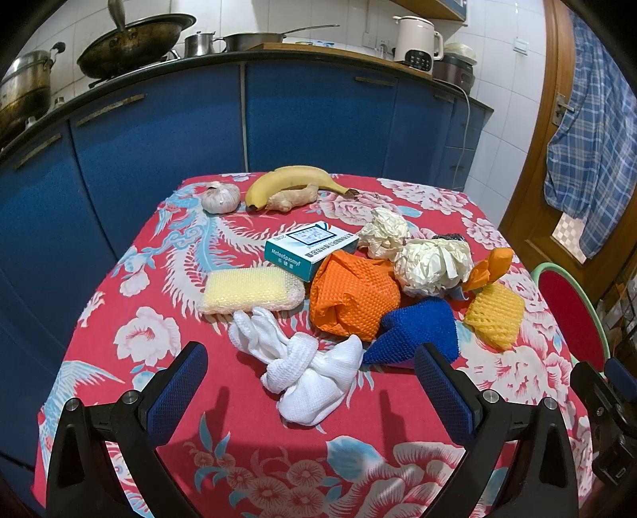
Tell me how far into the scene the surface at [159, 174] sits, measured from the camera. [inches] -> 16.7 in
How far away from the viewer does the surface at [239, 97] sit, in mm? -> 409 mm
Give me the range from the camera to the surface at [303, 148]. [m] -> 0.577 m
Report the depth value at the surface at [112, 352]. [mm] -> 155 mm
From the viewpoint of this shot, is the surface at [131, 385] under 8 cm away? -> no
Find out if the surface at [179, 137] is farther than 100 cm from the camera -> no
